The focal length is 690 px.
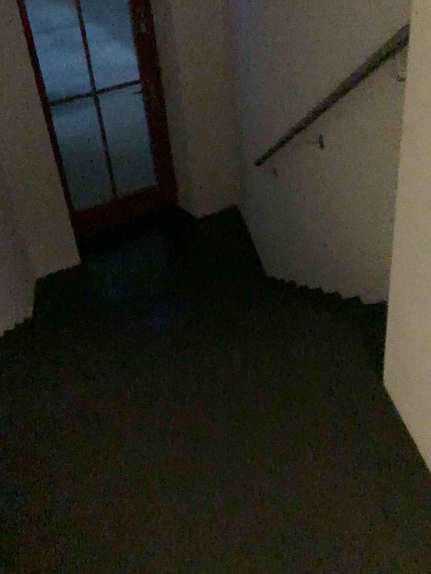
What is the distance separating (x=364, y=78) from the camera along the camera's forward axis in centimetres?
228

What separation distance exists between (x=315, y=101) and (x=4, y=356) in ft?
5.30

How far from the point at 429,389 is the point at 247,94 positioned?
3.03 meters

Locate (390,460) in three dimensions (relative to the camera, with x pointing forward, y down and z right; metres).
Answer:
(1.67, 0.42, 0.43)

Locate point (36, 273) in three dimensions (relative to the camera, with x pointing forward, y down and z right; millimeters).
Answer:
(4930, -100, -1255)

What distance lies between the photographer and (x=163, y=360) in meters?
2.07

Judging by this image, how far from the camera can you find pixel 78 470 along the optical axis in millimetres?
1738

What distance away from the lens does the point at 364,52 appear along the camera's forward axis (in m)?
2.23

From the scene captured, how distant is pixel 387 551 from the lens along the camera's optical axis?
58.3 inches

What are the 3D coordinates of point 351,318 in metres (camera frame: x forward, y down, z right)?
(2.46, 0.11, 0.49)

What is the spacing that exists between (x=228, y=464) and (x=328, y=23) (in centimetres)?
167

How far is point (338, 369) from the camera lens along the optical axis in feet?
6.41

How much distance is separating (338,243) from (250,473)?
149 centimetres

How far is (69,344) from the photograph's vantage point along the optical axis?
101 inches

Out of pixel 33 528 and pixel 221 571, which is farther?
pixel 33 528

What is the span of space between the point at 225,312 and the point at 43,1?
265cm

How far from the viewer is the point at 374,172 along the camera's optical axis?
2.36 metres

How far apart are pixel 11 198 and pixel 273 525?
3613 mm

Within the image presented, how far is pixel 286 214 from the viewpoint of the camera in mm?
3748
